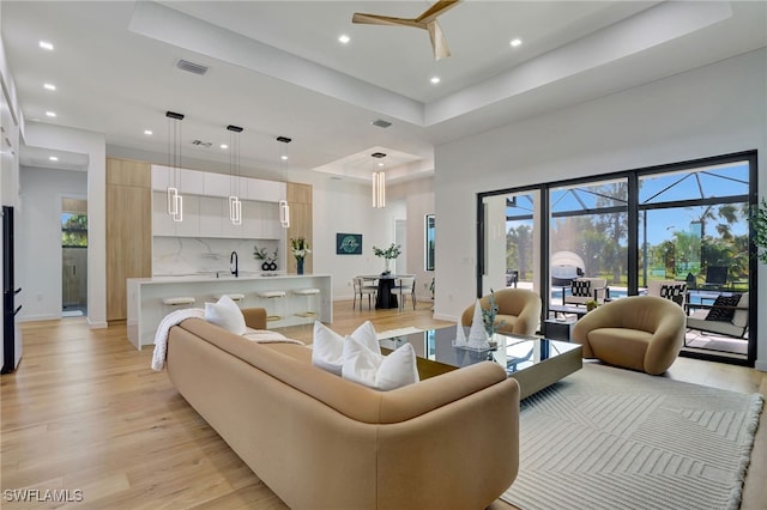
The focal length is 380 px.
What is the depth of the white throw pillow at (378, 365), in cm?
164.0
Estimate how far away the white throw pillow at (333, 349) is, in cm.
191.8
